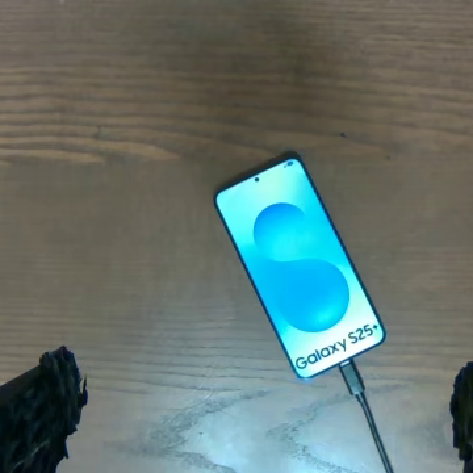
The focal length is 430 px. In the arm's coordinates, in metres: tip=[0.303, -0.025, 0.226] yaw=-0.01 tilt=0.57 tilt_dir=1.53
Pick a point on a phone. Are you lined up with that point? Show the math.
Phone: pixel (271, 209)
Where the gripper would land: (259, 314)
Error right in the image ≈ 0.008 m
Error up in the image ≈ 0.080 m
Image right, in the arm's axes = (cos(yaw), sin(yaw)) = (cos(-0.01), sin(-0.01)) = (1.000, -0.010)
Image up, in the arm's axes = (-sin(yaw), cos(yaw)) = (0.010, 1.000)
Move = error right × image right + error up × image up = 0.008 × (1.000, -0.010) + 0.080 × (0.010, 1.000) = (0.009, 0.080) m
New position = tip + move = (0.303, -0.025) + (0.009, 0.080) = (0.312, 0.055) m
Distance to move = √(0.009² + 0.080²) = 0.081 m
Lined up (within 0.02 m)? 0.081 ≥ 0.02, so no
